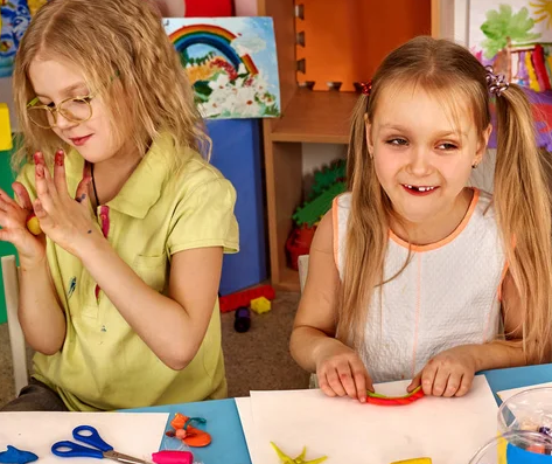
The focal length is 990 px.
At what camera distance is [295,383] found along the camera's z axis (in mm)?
2355

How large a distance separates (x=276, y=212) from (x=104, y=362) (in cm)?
131

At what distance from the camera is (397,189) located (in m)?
1.39

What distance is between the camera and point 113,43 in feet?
4.58

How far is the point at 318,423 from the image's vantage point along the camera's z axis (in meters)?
1.14

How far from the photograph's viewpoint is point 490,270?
1.48 meters

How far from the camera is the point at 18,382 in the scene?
5.31 ft

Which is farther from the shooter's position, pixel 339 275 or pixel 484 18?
pixel 484 18

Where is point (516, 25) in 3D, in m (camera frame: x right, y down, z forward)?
(0.65, -0.56, 2.67)

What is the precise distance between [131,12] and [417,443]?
741 millimetres

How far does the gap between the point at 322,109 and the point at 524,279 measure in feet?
4.70

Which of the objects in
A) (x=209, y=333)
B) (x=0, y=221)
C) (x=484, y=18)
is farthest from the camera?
(x=484, y=18)

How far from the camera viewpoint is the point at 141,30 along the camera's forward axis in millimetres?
1430

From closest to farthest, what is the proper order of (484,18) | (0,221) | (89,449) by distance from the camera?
(89,449)
(0,221)
(484,18)

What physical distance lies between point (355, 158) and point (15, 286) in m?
0.56

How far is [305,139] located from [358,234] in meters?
1.16

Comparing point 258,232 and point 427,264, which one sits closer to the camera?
point 427,264

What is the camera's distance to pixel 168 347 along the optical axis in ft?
4.53

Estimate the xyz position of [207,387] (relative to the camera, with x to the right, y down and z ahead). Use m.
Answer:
(-0.11, 0.24, 1.53)

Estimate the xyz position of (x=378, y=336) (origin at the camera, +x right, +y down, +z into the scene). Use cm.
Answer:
(16, 16, 152)

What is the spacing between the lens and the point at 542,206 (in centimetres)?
144

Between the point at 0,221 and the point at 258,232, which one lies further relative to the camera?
the point at 258,232

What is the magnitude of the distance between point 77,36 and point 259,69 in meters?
1.24
